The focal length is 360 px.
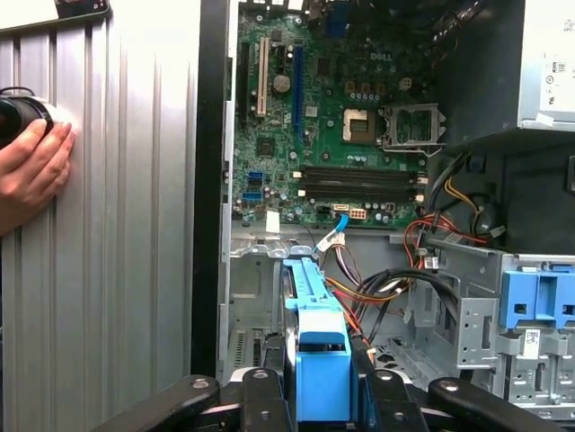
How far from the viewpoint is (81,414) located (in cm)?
42.9

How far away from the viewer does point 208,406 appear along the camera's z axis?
10.1 centimetres

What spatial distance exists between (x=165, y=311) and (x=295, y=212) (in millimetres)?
199

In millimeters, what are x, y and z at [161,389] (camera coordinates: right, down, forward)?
(-156, 208, 435)

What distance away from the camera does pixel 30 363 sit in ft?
1.379

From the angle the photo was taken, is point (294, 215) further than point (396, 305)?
No

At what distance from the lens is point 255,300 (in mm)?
441

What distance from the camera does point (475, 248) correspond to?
1.062 ft

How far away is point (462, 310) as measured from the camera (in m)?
0.293

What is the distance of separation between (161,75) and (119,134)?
8.6cm

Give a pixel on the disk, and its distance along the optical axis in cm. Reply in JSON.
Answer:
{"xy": [320, 360], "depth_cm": 13.4}

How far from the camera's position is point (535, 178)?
0.397 meters

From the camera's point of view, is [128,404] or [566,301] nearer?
[566,301]

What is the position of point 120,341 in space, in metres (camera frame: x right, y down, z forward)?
(-0.203, 0.147, 0.429)

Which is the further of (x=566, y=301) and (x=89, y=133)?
(x=89, y=133)

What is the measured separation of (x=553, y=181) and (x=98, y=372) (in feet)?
1.848

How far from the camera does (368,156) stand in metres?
0.428

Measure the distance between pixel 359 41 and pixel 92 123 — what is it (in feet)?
1.084
